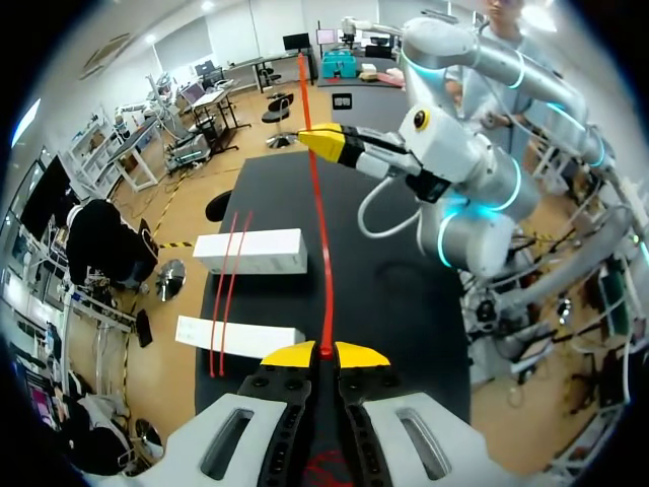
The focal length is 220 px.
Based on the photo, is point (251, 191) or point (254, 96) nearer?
point (251, 191)

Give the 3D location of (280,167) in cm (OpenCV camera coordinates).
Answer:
(-18.6, -31.8, 76.4)

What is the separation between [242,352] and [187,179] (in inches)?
100.89

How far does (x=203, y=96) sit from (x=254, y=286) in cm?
246.9

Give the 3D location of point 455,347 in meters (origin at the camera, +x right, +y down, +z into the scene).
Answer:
(0.307, 0.234, 0.417)

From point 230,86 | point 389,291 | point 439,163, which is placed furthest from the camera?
point 230,86

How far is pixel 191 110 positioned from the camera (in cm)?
155.7

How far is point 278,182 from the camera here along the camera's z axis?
723 mm

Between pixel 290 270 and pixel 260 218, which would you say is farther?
pixel 260 218

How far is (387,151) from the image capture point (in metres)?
0.20

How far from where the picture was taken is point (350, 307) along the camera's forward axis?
493 mm

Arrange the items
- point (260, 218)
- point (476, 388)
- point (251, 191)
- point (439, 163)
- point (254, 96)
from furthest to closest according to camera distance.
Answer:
point (254, 96), point (476, 388), point (251, 191), point (260, 218), point (439, 163)

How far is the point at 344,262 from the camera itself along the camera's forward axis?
55.3 centimetres

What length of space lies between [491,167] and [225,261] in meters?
0.53

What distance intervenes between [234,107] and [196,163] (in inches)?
75.89

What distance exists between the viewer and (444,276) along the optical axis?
513mm

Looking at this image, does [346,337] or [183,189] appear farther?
[183,189]

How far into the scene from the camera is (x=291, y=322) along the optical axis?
0.48m

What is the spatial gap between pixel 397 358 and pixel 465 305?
0.93 m

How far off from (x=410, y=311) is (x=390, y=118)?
1.66 m

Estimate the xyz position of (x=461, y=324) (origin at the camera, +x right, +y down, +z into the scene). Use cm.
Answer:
(33.4, 18.4, 44.3)

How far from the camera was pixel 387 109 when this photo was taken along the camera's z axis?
4.687 ft

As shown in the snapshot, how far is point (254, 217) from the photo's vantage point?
64.8cm
